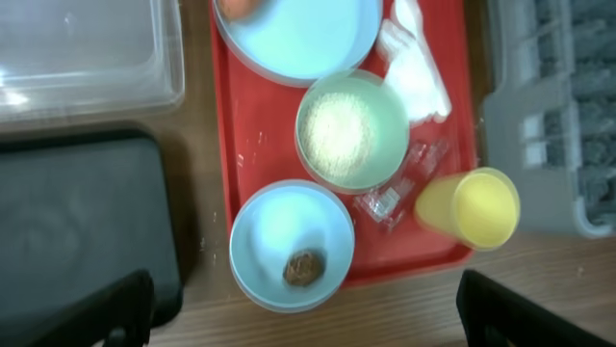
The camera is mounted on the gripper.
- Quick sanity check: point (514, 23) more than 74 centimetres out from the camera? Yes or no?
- No.
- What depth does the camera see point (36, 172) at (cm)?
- 29.0 centimetres.
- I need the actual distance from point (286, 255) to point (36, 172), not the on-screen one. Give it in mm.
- 253 millimetres.
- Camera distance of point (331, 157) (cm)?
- 33.9 centimetres.
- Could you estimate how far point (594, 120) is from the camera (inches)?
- 16.3 inches.
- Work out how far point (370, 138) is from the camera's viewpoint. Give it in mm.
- 358 millimetres.
